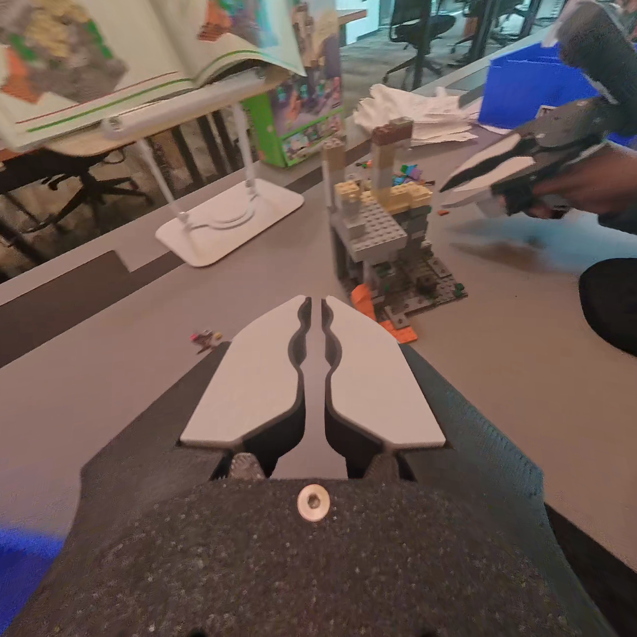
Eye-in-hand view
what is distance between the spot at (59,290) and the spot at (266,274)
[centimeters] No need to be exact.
32 cm

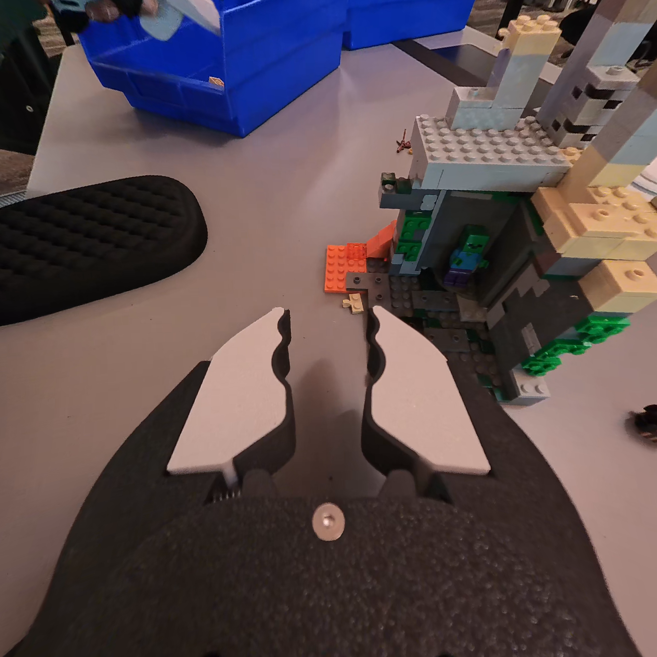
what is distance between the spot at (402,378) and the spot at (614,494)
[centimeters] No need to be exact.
15 cm

